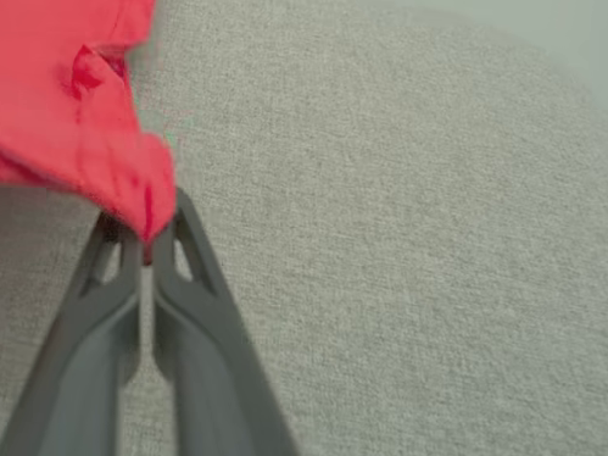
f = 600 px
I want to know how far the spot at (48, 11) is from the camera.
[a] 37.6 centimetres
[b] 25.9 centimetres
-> b
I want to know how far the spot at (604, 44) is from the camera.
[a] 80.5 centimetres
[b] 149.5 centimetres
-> a
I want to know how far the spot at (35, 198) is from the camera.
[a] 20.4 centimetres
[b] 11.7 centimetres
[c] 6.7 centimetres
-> a
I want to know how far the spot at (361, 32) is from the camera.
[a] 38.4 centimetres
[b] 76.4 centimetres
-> a
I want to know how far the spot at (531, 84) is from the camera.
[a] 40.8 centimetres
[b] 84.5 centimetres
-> a
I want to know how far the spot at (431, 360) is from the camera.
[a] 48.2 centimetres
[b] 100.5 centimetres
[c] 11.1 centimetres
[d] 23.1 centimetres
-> d
